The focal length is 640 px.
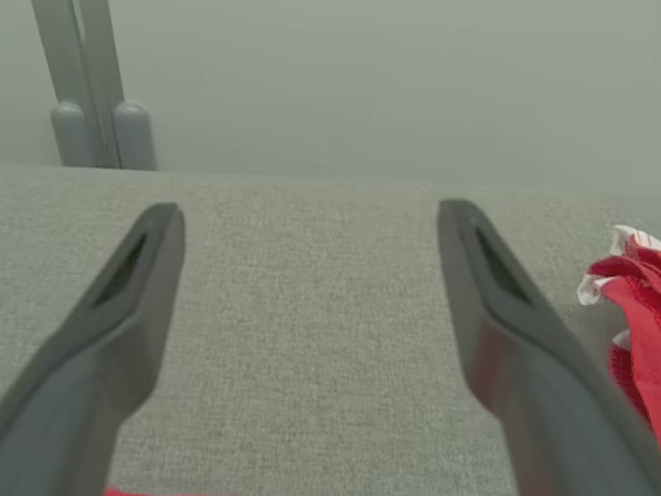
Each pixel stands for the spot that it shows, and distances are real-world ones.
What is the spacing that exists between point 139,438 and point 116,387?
192 mm

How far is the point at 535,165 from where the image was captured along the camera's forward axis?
0.753 meters

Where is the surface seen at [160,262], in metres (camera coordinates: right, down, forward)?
(-0.026, 0.002, 0.097)

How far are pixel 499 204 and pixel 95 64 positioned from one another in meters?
0.469

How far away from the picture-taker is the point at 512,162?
0.750 metres

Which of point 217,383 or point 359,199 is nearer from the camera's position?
point 217,383

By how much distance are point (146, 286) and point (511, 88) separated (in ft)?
2.147

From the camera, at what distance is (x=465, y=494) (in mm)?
257

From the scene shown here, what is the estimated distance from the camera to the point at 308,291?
0.329 m

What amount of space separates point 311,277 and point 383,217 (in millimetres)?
76

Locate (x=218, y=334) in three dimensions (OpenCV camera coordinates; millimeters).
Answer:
(-52, 40, 302)

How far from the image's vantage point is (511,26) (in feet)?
2.080

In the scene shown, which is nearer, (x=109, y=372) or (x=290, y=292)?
(x=109, y=372)

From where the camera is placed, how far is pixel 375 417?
0.277m

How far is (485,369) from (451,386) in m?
0.211

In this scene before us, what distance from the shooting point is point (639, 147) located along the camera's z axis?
0.740 meters

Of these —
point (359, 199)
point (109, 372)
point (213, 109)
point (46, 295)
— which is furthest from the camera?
point (213, 109)

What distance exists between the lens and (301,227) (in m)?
0.373

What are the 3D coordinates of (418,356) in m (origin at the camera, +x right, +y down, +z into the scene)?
(0.039, 0.049, 0.303)

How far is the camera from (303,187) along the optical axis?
0.414 meters

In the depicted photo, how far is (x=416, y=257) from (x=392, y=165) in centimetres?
40.3

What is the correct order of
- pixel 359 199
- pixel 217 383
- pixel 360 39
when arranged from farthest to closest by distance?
pixel 360 39, pixel 359 199, pixel 217 383

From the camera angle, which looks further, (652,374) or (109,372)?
(652,374)
